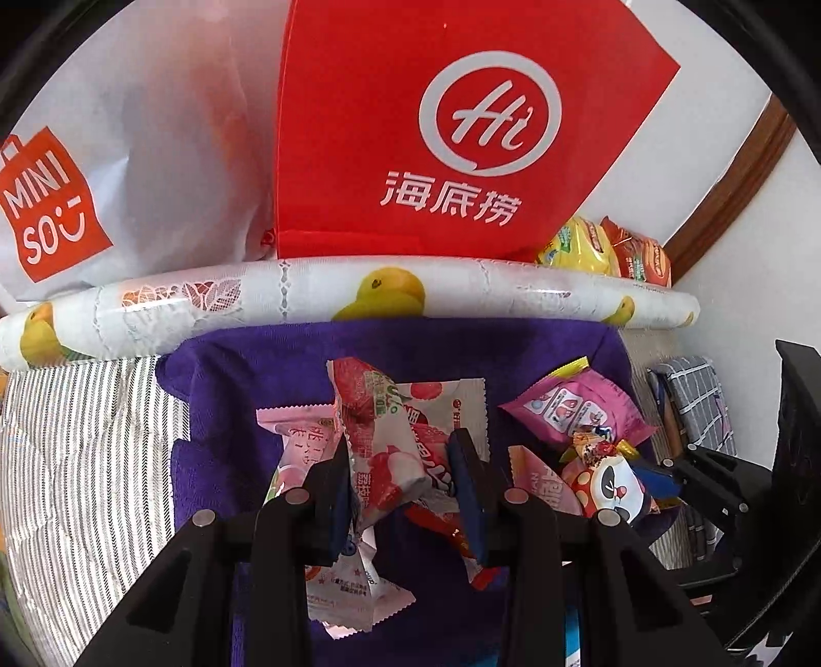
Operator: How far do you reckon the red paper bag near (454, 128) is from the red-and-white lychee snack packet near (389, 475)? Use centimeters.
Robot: They're about 16.8 cm apart.
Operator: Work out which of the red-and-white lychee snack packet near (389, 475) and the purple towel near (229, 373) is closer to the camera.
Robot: The red-and-white lychee snack packet is in front.
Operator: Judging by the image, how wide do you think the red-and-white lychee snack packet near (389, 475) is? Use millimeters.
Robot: Probably around 22 mm.
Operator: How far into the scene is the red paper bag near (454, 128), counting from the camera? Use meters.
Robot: It's 0.136 m away.
